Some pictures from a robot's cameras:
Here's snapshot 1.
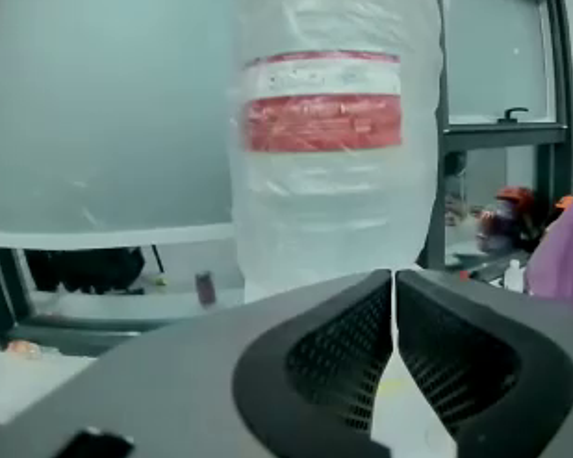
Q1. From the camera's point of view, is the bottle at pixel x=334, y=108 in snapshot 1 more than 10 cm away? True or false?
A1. True

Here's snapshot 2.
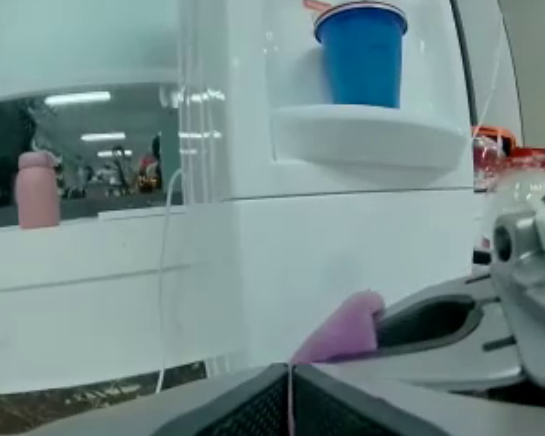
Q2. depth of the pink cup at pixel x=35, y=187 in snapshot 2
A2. The distance between the lens and the pink cup at pixel x=35, y=187 in snapshot 2 is 40.9 cm.

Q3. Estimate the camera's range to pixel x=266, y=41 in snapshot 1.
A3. Looking through the camera, pixel x=266, y=41 in snapshot 1 is about 23.4 cm away.

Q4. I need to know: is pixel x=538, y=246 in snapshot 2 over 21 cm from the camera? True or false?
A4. False

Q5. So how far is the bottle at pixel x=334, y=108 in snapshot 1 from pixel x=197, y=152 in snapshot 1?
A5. The distance from the bottle at pixel x=334, y=108 in snapshot 1 to pixel x=197, y=152 in snapshot 1 is 71.1 cm.

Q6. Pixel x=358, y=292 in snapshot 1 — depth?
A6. From the lens, pixel x=358, y=292 in snapshot 1 is about 9.8 cm away.

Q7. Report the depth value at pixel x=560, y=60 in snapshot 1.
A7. Along the camera's viewing axis, pixel x=560, y=60 in snapshot 1 is 74.0 cm out.

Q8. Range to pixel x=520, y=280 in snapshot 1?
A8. The z-distance from the camera to pixel x=520, y=280 in snapshot 1 is 77.9 cm.

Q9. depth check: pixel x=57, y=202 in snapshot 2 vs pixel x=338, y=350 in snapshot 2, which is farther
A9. Of pixel x=57, y=202 in snapshot 2 and pixel x=338, y=350 in snapshot 2, the more remote from the camera is pixel x=57, y=202 in snapshot 2.

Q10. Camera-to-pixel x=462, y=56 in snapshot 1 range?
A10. The distance between the lens and pixel x=462, y=56 in snapshot 1 is 78.7 cm.

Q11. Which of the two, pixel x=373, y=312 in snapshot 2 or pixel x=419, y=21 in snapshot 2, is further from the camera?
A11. Comparing how far pixel x=373, y=312 in snapshot 2 and pixel x=419, y=21 in snapshot 2 are from the camera, the farther is pixel x=419, y=21 in snapshot 2.

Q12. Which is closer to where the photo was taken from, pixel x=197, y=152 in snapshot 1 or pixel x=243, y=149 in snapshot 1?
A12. Looking at pixel x=197, y=152 in snapshot 1 and pixel x=243, y=149 in snapshot 1, what sits nearer the lens is pixel x=243, y=149 in snapshot 1.

